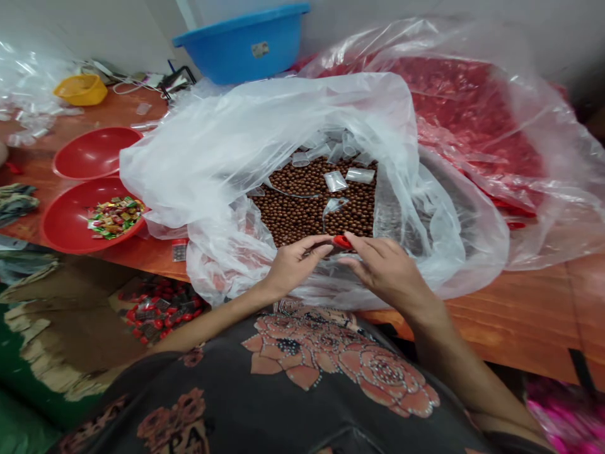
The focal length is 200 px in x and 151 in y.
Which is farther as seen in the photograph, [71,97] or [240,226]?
[71,97]

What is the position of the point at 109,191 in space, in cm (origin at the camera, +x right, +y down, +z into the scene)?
(-48.5, -11.6, 43.7)

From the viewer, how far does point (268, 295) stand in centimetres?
26.8

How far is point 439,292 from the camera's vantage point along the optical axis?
1.139 ft

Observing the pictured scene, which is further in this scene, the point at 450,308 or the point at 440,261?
the point at 450,308

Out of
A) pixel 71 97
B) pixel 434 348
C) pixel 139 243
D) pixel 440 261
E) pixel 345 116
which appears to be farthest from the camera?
pixel 71 97

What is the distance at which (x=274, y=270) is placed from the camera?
0.282 meters

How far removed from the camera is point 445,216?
346mm

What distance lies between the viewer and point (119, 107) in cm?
64.8

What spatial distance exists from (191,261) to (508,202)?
625mm

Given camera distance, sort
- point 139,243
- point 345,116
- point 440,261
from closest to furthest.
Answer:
point 440,261 < point 345,116 < point 139,243

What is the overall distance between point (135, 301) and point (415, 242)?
984 mm

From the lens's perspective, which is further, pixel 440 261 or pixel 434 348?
pixel 440 261

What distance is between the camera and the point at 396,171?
36.1 centimetres

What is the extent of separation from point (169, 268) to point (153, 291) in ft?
1.500

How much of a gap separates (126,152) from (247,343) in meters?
0.393

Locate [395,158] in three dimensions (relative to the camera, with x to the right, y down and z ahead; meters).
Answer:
(0.154, -0.154, 0.362)

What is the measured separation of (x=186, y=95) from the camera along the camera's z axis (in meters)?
0.505

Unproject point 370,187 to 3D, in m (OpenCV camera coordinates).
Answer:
(0.137, -0.110, 0.434)

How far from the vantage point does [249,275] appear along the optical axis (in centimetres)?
36.8

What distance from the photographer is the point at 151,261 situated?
42.9 cm

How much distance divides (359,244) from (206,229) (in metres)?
0.261

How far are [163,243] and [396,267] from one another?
48.3 centimetres
